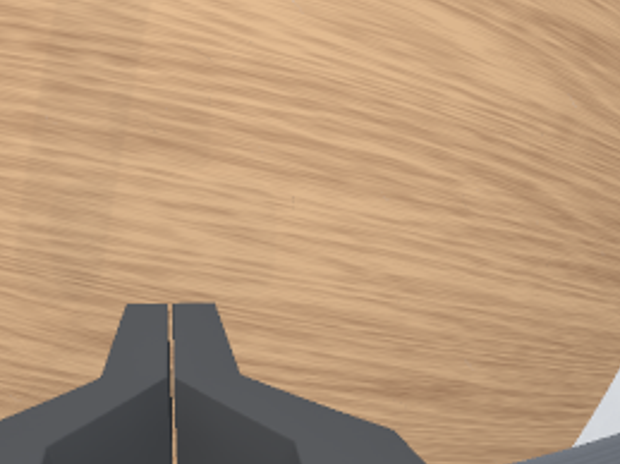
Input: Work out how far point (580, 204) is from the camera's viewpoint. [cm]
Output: 40.9 cm from the camera.
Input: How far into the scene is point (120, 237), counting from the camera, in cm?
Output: 33.9 cm or so.
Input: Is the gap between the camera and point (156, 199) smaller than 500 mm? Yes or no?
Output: yes
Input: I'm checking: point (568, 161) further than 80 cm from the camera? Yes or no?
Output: no
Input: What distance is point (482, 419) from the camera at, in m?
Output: That's 0.470 m.
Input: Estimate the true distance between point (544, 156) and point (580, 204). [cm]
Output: Roughly 5.8 cm in a straight line.
